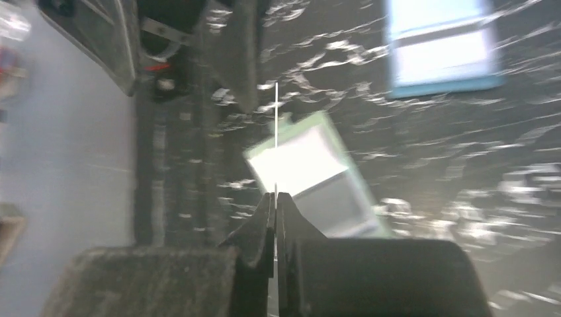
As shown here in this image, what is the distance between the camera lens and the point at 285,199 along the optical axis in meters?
0.127

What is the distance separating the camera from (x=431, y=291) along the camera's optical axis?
38 millimetres

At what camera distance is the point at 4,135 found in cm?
59.8

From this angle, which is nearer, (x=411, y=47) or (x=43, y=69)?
(x=411, y=47)

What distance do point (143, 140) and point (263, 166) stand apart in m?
0.216

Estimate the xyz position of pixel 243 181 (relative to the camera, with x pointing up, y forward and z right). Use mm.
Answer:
(-26, 370, -49)

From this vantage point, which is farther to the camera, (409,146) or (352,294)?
(409,146)

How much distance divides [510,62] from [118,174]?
0.534 metres

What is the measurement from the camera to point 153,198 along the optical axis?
41.3cm

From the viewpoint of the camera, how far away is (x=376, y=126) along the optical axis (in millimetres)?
328

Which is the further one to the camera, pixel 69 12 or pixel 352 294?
pixel 69 12

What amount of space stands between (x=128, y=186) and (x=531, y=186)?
49.7 cm

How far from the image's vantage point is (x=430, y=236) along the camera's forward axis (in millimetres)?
281

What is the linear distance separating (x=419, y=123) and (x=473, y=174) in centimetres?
7.3

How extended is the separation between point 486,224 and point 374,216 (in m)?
0.102

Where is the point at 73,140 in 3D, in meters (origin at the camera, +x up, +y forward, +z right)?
(0.038, 0.513, -0.376)

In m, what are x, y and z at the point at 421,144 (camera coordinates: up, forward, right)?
(0.018, 0.306, 0.151)

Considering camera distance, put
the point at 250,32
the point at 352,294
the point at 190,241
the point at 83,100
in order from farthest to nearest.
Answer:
the point at 83,100, the point at 190,241, the point at 250,32, the point at 352,294

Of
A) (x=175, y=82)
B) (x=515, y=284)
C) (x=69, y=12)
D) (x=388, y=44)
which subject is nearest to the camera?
(x=69, y=12)

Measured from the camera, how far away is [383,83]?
0.337 m

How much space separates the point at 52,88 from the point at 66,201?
0.260 metres

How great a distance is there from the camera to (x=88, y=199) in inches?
18.13

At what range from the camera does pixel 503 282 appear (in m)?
0.253
